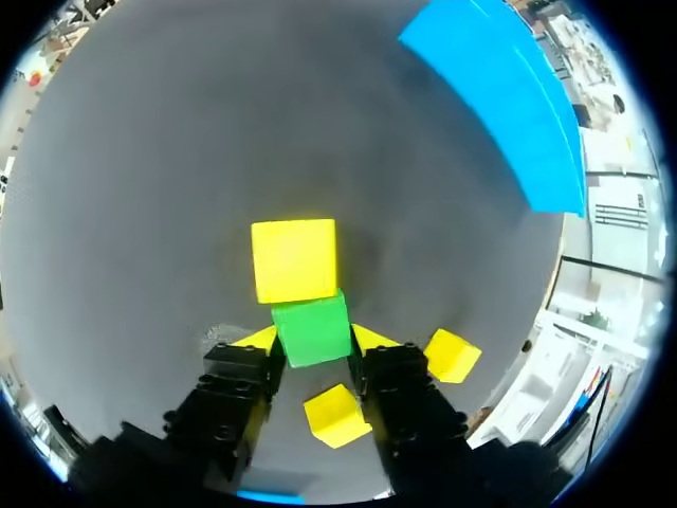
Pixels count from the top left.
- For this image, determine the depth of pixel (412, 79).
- Approximately 10.6 cm.
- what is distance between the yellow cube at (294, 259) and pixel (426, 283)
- Approximately 8.6 cm.
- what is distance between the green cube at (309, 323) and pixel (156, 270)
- Approximately 8.4 cm.
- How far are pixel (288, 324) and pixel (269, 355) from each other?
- Approximately 1.5 cm.
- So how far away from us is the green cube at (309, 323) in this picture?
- Approximately 8.7 cm.
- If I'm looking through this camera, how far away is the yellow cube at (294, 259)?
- Approximately 8.0 cm.
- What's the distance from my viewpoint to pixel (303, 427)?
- Approximately 12.0 cm.
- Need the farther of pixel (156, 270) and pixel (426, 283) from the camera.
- Pixel (426, 283).
